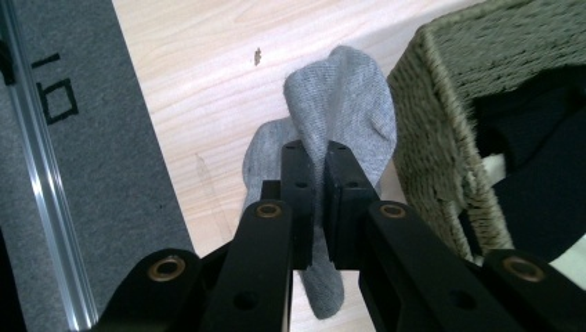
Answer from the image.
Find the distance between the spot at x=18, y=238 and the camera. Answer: roughly 951mm
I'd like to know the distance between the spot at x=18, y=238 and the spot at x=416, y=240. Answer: roughly 1283mm
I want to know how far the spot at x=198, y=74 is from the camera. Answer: roughly 273mm
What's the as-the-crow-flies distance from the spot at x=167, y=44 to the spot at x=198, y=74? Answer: roughly 41mm
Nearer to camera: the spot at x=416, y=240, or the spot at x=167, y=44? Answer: the spot at x=416, y=240
